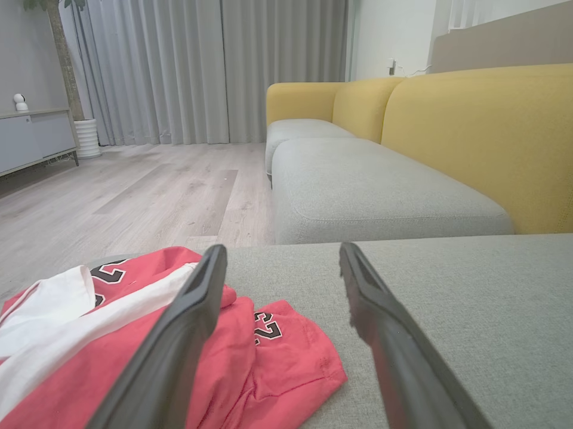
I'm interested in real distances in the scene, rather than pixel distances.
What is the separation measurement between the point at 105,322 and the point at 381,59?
274.4cm

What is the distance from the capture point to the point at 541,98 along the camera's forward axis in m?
0.691

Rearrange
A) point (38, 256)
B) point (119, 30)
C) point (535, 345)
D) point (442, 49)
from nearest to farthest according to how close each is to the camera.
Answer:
point (535, 345), point (38, 256), point (442, 49), point (119, 30)

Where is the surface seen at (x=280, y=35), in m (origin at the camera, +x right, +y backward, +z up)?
(-0.065, -3.360, 2.035)

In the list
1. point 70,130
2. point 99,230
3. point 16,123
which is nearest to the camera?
point 99,230

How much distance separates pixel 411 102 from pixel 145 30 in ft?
10.518

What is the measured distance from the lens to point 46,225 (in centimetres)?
141.4

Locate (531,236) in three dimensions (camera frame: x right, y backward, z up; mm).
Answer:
(442, -519, -39)

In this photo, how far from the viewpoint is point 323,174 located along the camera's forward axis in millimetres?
900

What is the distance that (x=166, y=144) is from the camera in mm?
3672

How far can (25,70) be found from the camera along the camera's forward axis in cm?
240.9

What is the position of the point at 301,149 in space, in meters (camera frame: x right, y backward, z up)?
(0.064, -1.311, 0.289)

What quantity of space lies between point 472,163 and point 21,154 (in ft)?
8.675

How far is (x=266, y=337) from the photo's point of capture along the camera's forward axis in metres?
0.258

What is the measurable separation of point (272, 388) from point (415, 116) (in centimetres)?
133.3

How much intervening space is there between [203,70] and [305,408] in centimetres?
380.5

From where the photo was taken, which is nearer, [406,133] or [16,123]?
[406,133]

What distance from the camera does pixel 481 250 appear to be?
44.4 cm

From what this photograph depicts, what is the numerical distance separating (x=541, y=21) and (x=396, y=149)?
678 millimetres

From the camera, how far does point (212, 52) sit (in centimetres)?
335.3

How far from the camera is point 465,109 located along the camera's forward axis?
95.8cm

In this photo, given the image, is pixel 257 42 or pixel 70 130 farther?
pixel 257 42

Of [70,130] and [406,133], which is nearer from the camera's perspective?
[406,133]
